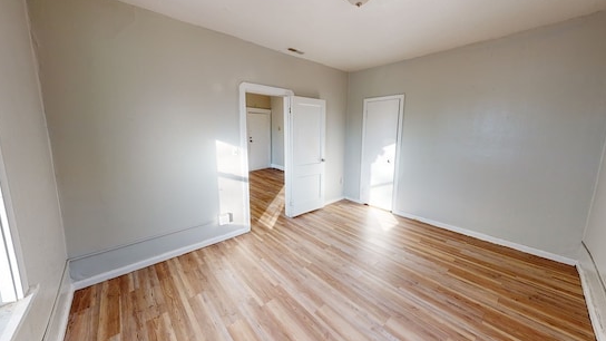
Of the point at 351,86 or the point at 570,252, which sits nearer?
the point at 570,252

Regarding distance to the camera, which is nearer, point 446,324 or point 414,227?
point 446,324

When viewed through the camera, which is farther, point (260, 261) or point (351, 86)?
point (351, 86)

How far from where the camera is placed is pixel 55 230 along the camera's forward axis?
153 cm

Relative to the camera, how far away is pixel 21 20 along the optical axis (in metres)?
1.30

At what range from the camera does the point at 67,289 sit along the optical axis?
66.0 inches

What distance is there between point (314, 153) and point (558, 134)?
8.82 feet

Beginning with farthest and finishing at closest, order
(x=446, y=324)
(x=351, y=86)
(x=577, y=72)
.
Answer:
(x=351, y=86)
(x=577, y=72)
(x=446, y=324)

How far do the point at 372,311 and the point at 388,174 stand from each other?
2.29 m

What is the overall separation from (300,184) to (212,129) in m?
1.57

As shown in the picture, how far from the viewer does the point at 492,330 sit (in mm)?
1578

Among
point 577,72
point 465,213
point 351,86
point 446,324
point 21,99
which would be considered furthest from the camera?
point 351,86

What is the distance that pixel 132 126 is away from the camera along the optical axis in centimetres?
188

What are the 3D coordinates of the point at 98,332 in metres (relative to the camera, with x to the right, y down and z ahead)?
(-1.37, 1.07, 1.46)

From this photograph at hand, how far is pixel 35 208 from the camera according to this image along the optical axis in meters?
1.24

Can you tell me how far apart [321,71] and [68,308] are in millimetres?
3811

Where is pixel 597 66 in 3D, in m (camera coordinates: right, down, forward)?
(2.63, -0.94, 1.98)

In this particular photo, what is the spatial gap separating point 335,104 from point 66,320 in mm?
3881

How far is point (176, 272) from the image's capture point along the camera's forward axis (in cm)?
208

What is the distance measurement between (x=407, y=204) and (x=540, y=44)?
7.56 feet

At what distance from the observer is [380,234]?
290 centimetres

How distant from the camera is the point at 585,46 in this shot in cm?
200

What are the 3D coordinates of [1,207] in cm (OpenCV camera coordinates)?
(-135, 16, 93)
